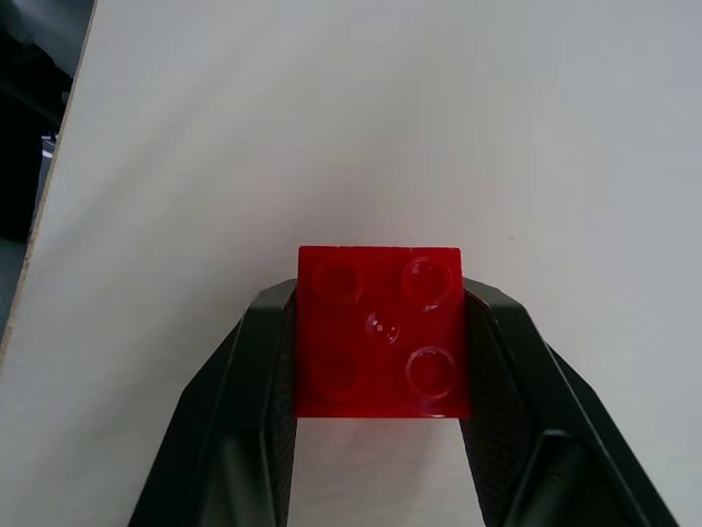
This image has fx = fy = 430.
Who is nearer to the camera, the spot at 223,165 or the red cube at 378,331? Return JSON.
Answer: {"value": "red cube at 378,331"}
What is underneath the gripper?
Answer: a pale, flat surface
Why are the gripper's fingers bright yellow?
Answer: The gripper's fingers are black, not bright yellow.
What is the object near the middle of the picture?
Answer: a red toy brick
